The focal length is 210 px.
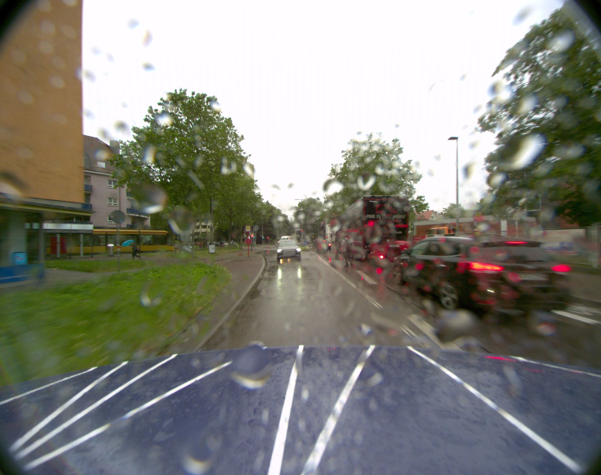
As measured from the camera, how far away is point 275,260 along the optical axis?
17711mm

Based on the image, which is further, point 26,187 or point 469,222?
point 469,222

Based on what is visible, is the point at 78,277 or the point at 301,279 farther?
the point at 78,277

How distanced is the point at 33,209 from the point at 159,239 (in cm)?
2067

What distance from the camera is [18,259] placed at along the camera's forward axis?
24.0ft

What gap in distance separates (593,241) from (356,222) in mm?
8992

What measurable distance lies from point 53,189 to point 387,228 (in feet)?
47.5

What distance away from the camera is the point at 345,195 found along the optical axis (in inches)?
1226

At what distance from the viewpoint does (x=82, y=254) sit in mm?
19345

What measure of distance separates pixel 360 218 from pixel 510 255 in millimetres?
8534

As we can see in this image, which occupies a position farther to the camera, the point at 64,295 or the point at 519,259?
the point at 64,295

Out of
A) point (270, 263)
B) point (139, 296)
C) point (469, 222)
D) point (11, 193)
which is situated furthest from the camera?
point (469, 222)

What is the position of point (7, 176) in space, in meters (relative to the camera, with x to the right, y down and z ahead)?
(-9.86, -2.11, 7.08)

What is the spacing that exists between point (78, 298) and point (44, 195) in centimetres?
578

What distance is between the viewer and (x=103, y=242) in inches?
875

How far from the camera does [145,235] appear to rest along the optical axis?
24.7 meters

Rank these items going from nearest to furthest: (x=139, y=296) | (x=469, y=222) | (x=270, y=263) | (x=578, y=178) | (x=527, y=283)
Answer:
(x=527, y=283)
(x=139, y=296)
(x=578, y=178)
(x=270, y=263)
(x=469, y=222)

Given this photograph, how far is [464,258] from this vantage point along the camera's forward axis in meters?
4.15

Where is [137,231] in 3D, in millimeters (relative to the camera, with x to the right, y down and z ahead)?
(-18813, -912, 24196)

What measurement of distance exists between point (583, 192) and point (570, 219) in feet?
5.53

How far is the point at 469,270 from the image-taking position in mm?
3972

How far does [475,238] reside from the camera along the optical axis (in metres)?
13.4

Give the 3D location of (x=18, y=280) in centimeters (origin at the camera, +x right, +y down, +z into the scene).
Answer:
(-963, 138, 719)
